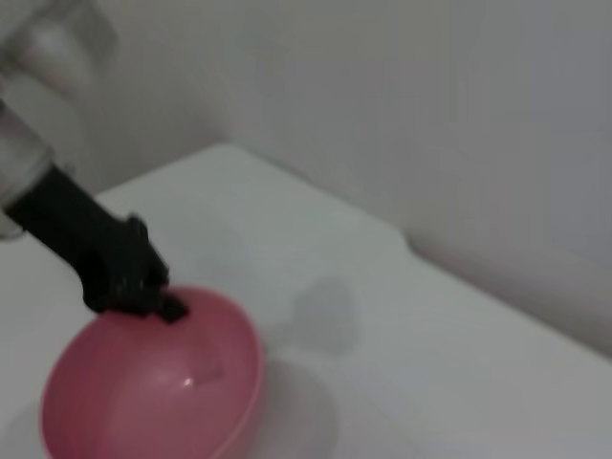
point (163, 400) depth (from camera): 439 mm
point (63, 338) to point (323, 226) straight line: 278 mm
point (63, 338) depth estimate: 545 mm
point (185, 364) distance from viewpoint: 452 mm
